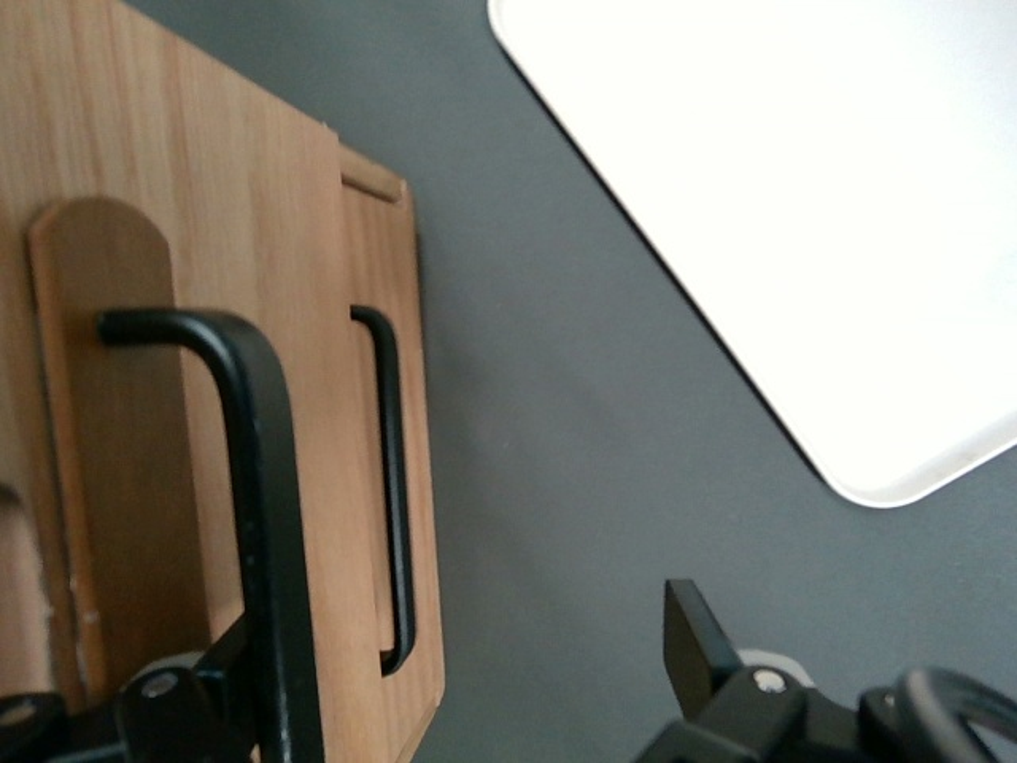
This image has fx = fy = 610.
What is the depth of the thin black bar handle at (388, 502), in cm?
27.3
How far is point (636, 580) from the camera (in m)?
0.387
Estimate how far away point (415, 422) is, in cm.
38.0
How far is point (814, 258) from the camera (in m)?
0.341
